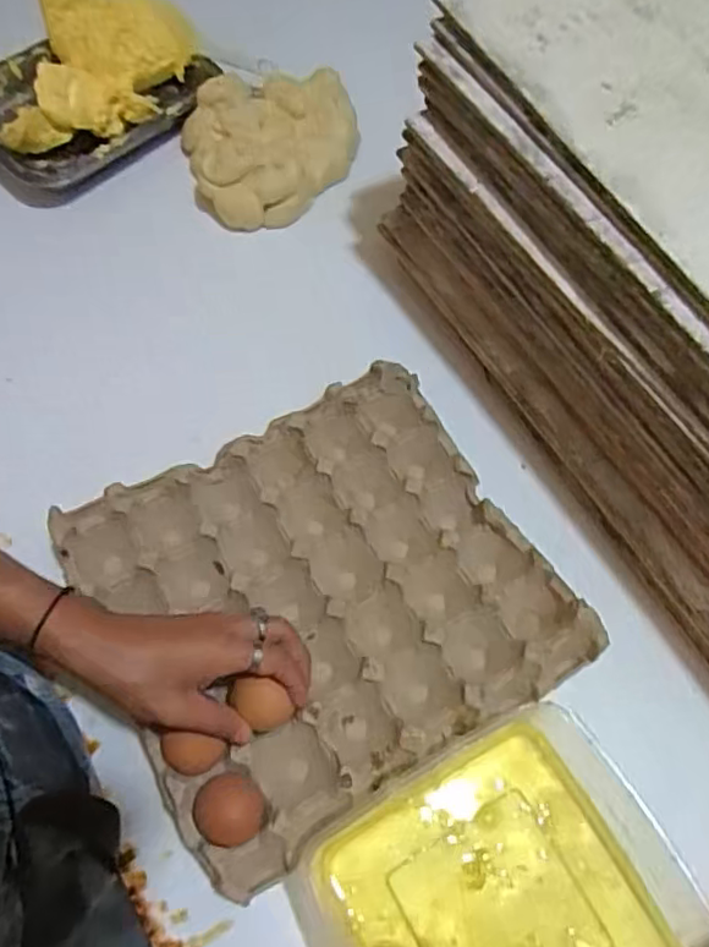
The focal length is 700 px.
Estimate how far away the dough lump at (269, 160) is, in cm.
74.2
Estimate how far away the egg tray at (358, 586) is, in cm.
52.9
